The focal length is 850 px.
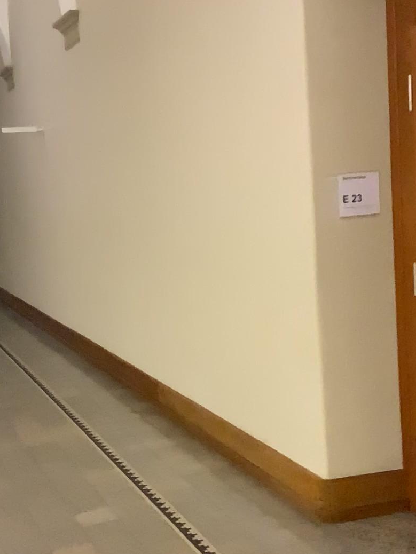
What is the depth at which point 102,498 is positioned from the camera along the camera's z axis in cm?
471

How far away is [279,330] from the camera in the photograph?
4.47 m

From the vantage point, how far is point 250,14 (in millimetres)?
4388

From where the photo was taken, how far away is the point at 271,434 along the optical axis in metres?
4.71

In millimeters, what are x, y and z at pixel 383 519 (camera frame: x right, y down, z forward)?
(885, 1222, 4206)

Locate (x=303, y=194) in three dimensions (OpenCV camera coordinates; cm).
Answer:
(46, -39, 407)

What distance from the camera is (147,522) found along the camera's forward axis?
4.36 m

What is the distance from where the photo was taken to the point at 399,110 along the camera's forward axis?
4.03 m

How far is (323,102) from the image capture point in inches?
157

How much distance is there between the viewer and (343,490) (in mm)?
4214

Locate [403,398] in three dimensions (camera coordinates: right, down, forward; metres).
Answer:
(0.99, 0.62, 4.23)

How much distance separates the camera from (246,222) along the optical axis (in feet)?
15.4
